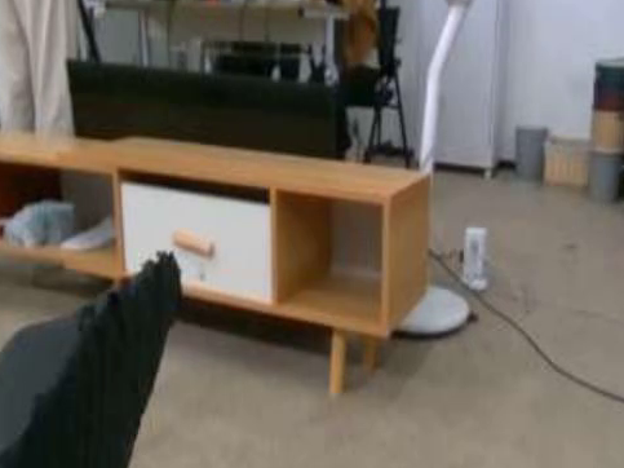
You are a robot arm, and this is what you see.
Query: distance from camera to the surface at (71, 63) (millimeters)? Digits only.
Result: 2175
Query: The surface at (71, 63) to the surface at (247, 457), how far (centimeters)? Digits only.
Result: 132
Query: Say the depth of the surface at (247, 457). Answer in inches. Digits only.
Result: 51
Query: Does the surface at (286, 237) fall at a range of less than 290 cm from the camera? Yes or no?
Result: yes
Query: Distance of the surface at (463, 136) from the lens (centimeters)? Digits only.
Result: 414
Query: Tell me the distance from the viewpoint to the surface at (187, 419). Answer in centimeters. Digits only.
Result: 142
